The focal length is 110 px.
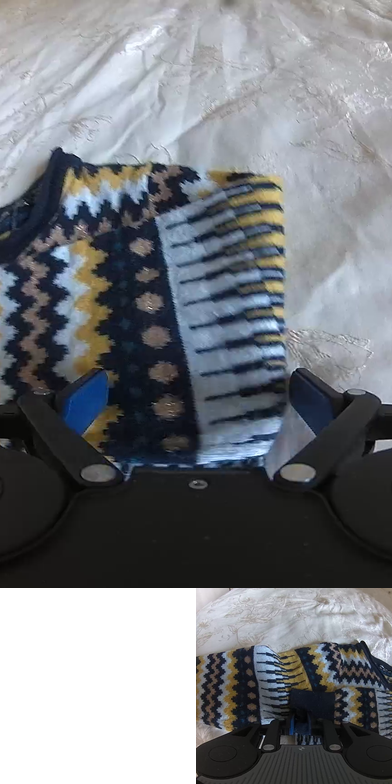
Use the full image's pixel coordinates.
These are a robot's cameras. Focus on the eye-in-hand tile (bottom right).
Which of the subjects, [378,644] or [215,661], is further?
[378,644]

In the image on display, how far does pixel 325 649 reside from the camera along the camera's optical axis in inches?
7.26

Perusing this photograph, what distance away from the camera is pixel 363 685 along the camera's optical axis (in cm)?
16.9

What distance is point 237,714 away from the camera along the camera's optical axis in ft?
0.448

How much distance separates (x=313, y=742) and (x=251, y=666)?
0.429ft

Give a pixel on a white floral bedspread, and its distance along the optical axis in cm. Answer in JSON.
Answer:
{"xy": [272, 618], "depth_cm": 22.8}

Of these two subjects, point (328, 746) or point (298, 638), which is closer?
point (328, 746)

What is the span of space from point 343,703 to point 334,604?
1.110 feet

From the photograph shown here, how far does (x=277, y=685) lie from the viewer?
0.148 m

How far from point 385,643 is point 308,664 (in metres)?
0.266

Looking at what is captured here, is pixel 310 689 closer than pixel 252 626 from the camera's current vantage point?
Yes

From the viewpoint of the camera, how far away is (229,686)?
14.8 centimetres

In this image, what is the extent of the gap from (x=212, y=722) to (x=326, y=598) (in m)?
0.480

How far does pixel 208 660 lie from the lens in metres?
0.154

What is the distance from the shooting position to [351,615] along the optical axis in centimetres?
26.9

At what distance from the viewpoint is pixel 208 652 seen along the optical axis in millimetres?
171

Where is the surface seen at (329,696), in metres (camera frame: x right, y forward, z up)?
(0.052, 0.156, -0.015)

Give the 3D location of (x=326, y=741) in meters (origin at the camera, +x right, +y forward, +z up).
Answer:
(0.021, 0.064, -0.036)
